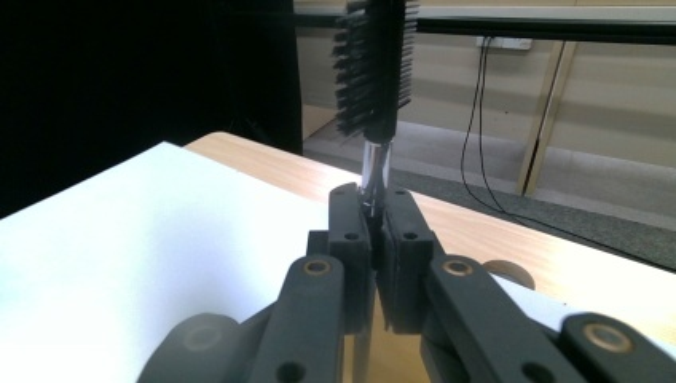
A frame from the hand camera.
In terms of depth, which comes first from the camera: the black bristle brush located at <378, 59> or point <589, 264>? black bristle brush located at <378, 59>
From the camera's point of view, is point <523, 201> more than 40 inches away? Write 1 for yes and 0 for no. 1
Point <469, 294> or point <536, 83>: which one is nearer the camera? point <469, 294>
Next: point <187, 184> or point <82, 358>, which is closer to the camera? point <82, 358>
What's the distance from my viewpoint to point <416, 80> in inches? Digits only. 55.3
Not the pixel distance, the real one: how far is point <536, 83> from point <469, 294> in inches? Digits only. 53.3
